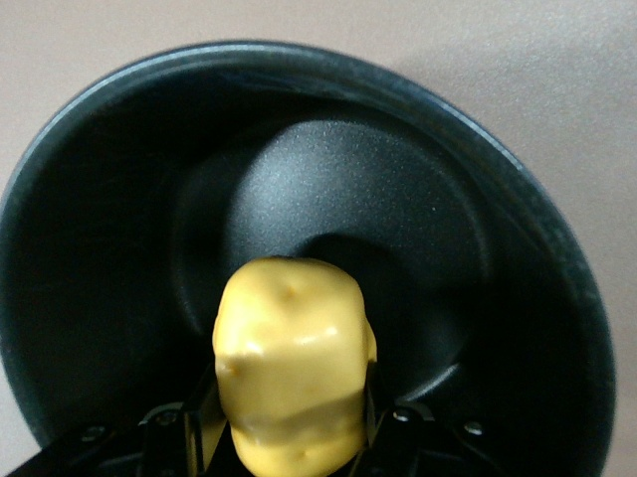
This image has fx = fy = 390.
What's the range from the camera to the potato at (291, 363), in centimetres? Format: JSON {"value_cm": 12.8}
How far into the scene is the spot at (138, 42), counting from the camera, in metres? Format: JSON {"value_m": 0.177}
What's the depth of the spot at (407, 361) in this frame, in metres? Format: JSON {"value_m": 0.185}
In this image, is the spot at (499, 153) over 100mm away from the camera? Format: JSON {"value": false}
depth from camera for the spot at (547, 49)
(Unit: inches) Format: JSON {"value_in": 5.6}
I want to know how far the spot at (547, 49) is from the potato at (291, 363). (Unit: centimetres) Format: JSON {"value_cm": 14.7}
